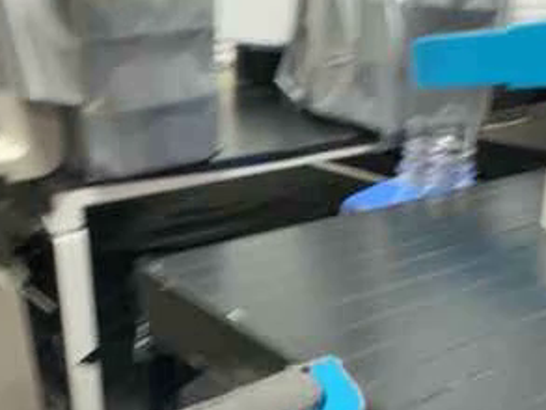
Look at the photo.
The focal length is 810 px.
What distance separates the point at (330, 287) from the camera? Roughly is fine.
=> 29 centimeters
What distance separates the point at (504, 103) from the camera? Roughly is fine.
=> 64 centimeters
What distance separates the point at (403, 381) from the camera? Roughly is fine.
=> 22 centimeters
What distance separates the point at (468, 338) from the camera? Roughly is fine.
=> 25 centimeters
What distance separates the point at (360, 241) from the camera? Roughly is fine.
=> 33 centimeters
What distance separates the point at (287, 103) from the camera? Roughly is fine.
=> 62 centimeters
